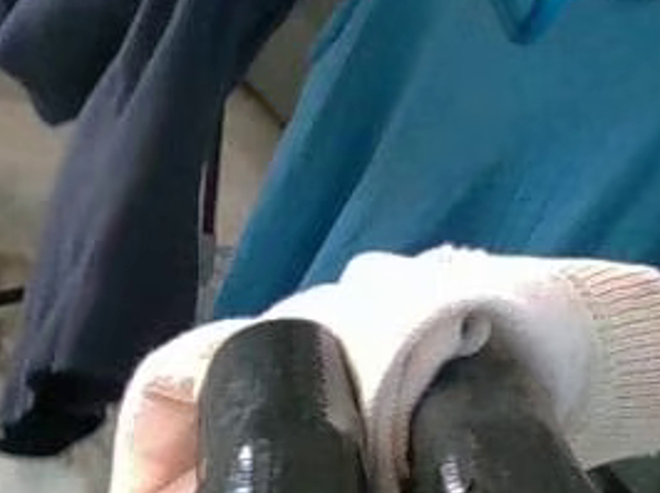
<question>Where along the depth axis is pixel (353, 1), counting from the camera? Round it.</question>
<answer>86 centimeters</answer>
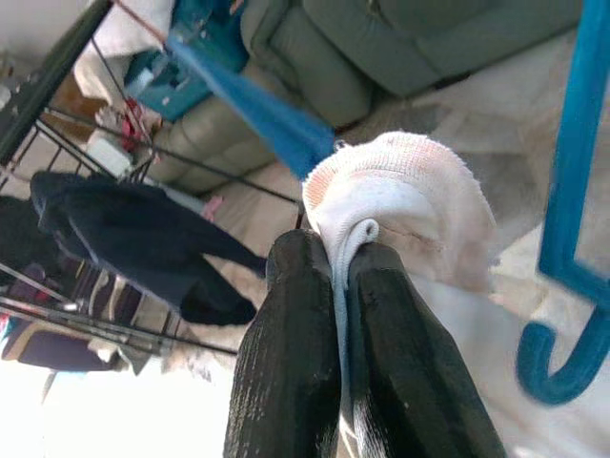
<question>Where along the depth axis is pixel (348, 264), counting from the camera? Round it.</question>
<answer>8 centimeters</answer>
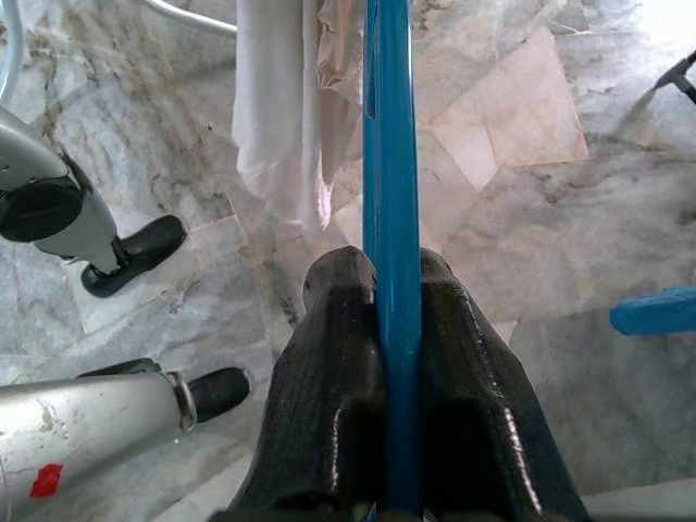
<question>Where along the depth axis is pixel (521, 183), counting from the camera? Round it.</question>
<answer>84 centimeters</answer>
